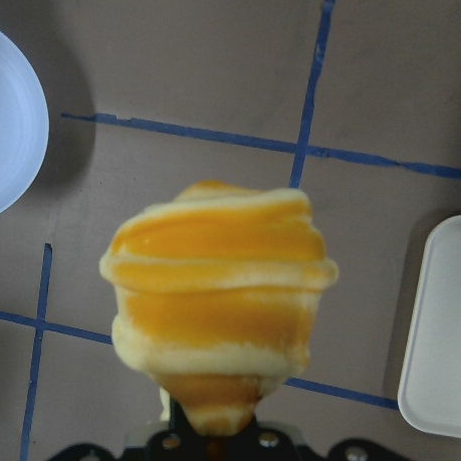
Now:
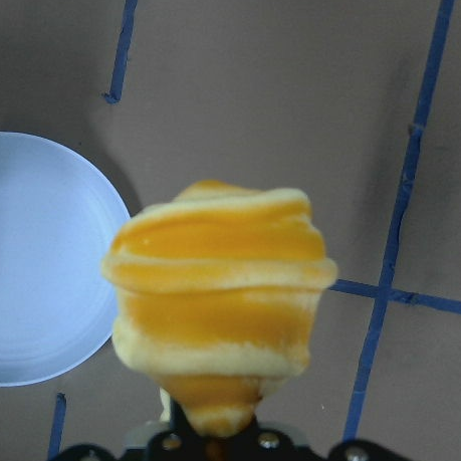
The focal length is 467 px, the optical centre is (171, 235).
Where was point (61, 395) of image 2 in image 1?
[47, 244]
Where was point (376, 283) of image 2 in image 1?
[295, 141]
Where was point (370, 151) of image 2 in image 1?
[289, 28]
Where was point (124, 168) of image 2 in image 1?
[90, 52]
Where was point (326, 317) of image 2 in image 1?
[256, 171]
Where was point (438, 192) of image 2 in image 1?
[345, 61]
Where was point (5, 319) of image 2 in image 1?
[0, 183]
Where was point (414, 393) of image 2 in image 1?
[327, 231]
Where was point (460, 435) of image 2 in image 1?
[365, 265]
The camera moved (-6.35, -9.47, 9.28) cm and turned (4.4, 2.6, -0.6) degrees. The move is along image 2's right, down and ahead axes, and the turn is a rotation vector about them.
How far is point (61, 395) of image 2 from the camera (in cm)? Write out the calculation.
Same point in image 1: (47, 244)
Lens distortion: small
Without the rotation = (47, 244) rotated by (-4.4, -2.6, 0.6) degrees = (23, 279)
Shift in y = 279 - 395 = -116 px
Pixels from centre = 279 - 235 = 44 px
Depth = (focal length * move down - pixels from centre * move ahead) / shift = (467 * (-9.47) - 44 * 9.28) / (-116) = (-4422.49 - 408.32) / (-116) = -4830.81 / (-116) = 41.6 cm
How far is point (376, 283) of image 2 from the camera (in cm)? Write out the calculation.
Same point in image 1: (295, 141)
Lens distortion: small
Without the rotation = (295, 141) rotated by (-4.4, -2.6, 0.6) degrees = (272, 180)
Shift in x = 272 - 376 = -104 px
Pixels from centre = 272 - 171 = 101 px
Depth = (focal length * move right - pixels from centre * move ahead) / shift = (467 * (-6.35) - 101 * 9.28) / (-104) = (-2965.45 - 937.28) / (-104) = -3902.73 / (-104) = 37.5 cm
